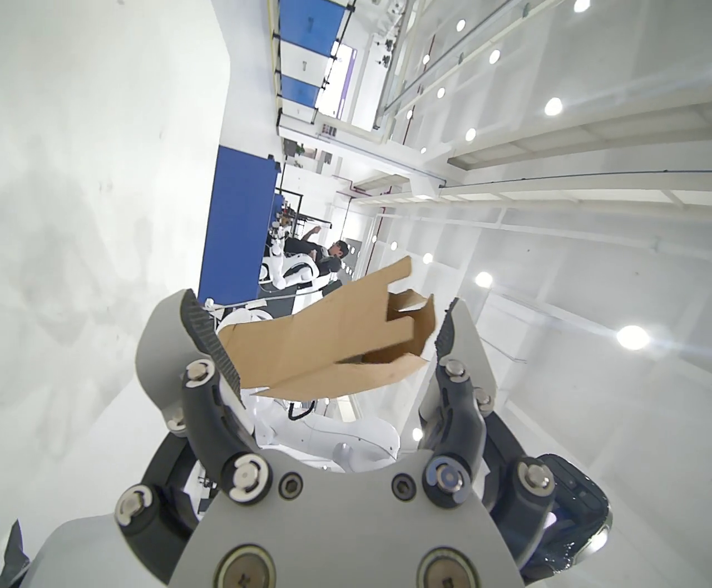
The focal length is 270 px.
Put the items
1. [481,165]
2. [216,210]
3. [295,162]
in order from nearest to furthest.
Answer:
[216,210] → [481,165] → [295,162]

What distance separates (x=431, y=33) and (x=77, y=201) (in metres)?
9.122

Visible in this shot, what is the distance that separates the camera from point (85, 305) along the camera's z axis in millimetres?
265

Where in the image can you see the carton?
[334, 339]

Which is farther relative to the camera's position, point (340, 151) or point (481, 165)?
point (340, 151)

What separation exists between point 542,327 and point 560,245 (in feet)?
4.324

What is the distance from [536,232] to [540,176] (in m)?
0.895

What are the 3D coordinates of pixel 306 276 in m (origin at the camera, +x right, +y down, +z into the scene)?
(-0.388, -0.236, 2.563)

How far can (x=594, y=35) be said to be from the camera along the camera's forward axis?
3021 mm

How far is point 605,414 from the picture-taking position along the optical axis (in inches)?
124.57

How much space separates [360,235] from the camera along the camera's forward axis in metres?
8.773

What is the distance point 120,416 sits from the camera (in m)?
0.394

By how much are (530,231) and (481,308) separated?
5.432 feet

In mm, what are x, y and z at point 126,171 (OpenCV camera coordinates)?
(-254, -150, 292)

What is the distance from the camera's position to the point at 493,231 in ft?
17.377

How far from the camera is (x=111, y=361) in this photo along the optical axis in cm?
33.2

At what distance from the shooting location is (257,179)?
1.004 meters

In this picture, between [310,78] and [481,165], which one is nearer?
[310,78]
